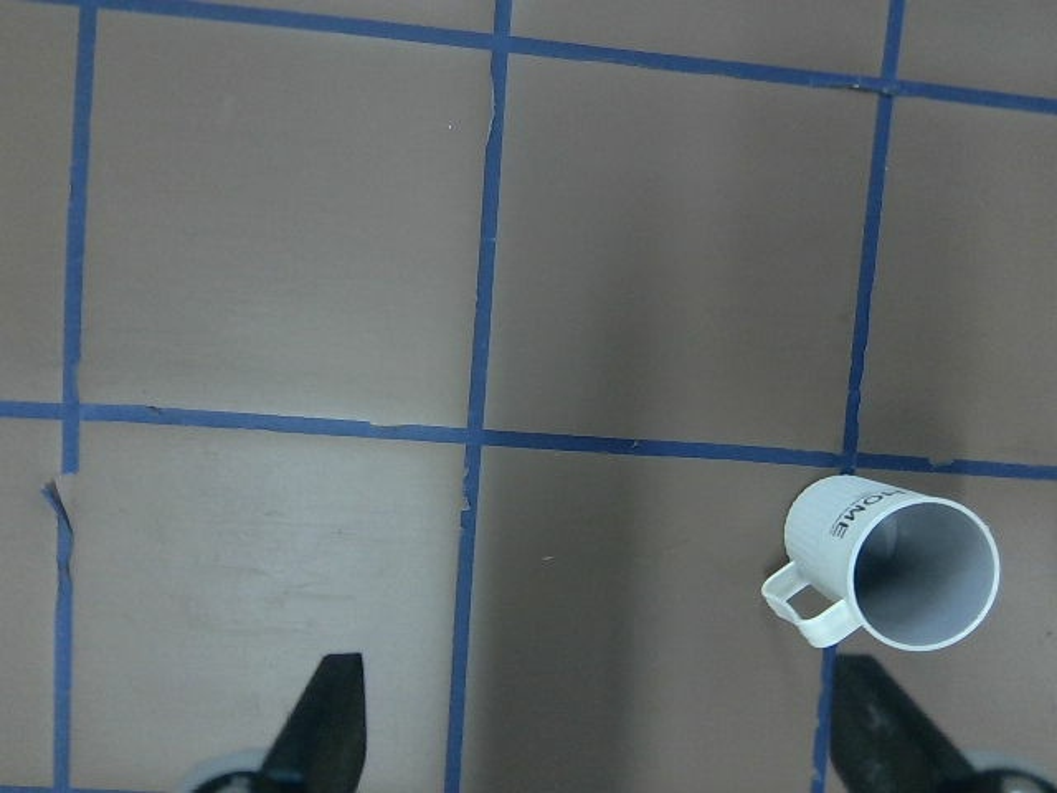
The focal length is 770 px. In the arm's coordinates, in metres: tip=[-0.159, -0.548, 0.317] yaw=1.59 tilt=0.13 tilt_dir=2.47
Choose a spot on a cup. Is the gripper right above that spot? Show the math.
Cup: pixel (904, 562)
Going straight down, the gripper lands at: (516, 485)
Offset right in the image ≈ 0.239 m
Offset up in the image ≈ -0.054 m
Image right, in the arm's axes = (cos(yaw), sin(yaw)) = (cos(1.59), sin(1.59)) = (-0.019, 1.000)
Image up, in the arm's axes = (-sin(yaw), cos(yaw)) = (-1.000, -0.019)
Move = offset right × image right + offset up × image up = 0.239 × (-0.019, 1.000) + (-0.054) × (-1.000, -0.019) = (0.049, 0.240) m
Goal = tip + move = (-0.159, -0.548) + (0.049, 0.240) = (-0.110, -0.308) m
Length of the move = √(0.049² + 0.240²) = 0.245 m
Lined up (within 0.02 m)? 0.245 ≥ 0.02, so no
